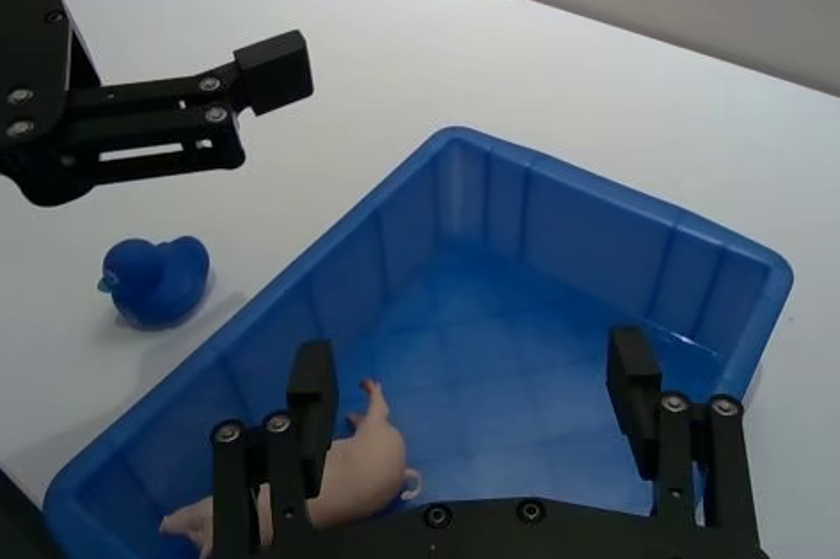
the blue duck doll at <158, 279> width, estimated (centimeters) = 5
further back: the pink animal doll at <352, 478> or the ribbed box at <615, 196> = ribbed box
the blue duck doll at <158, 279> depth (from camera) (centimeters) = 34
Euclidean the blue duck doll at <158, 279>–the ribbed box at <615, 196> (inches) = 9
